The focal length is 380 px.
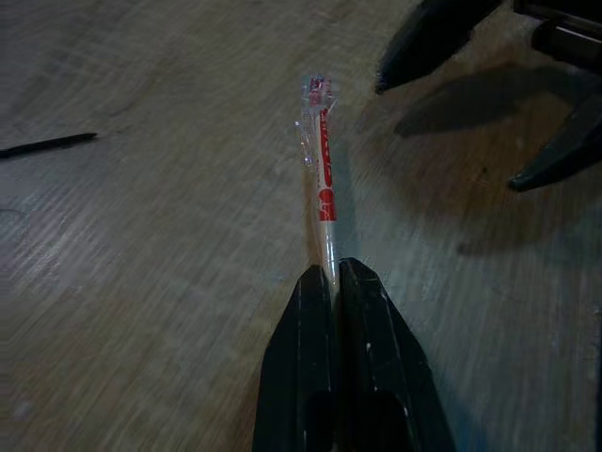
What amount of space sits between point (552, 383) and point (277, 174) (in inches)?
4.10

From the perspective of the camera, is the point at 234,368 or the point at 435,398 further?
the point at 234,368

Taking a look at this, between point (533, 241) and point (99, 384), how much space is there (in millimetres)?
138

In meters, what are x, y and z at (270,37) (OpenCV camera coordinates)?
(-0.017, -0.084, 0.172)

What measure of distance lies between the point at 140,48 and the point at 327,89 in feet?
0.271

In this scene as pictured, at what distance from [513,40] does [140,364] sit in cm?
20.1

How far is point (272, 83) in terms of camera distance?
0.515 feet

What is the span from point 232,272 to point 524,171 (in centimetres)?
9.2

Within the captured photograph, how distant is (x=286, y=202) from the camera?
12.9cm

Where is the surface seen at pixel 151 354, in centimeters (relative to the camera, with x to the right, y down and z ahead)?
(-4.2, 3.5, 10.3)

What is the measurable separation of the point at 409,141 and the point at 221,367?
103 millimetres

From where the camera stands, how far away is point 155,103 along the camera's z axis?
0.149 meters

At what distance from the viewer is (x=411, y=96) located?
0.159 m

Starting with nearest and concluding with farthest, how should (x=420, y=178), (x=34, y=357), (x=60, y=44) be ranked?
(x=34, y=357) < (x=420, y=178) < (x=60, y=44)

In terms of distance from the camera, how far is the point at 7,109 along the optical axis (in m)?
0.143

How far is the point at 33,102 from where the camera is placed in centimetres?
14.5

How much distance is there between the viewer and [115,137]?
0.139m

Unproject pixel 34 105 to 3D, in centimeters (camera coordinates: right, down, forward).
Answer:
(-10.3, -4.5, 14.4)

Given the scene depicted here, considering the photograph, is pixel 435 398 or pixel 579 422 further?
pixel 579 422

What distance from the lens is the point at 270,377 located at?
7.0cm

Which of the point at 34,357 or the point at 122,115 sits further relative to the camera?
the point at 122,115

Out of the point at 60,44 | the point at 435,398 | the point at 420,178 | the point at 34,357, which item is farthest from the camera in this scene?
the point at 60,44

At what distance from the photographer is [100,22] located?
171 mm
